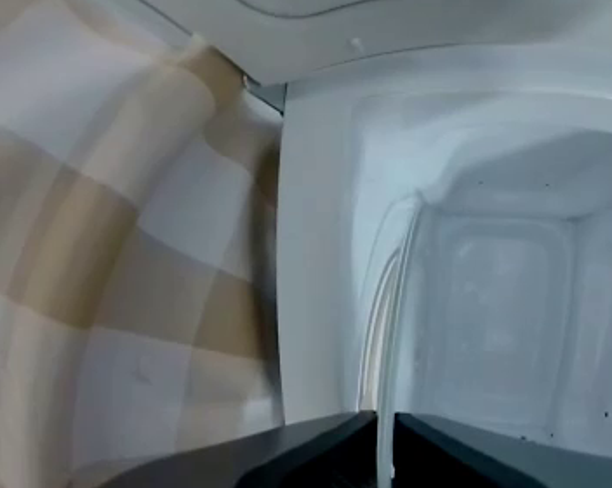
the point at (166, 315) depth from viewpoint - 8.0 centimetres
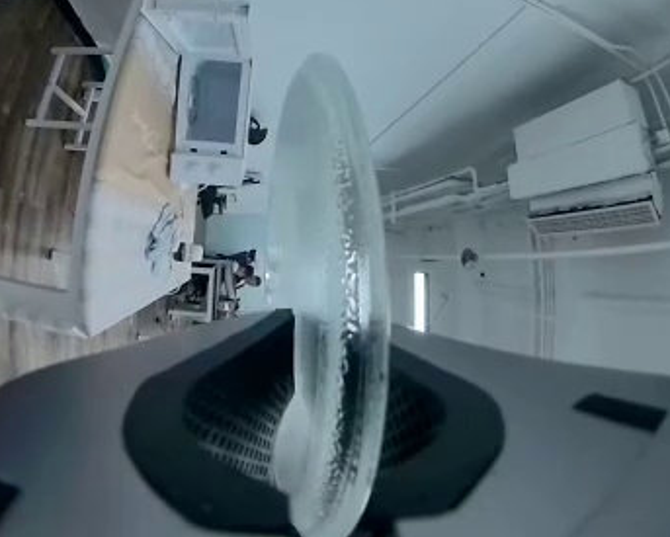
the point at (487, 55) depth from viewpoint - 121.3 centimetres
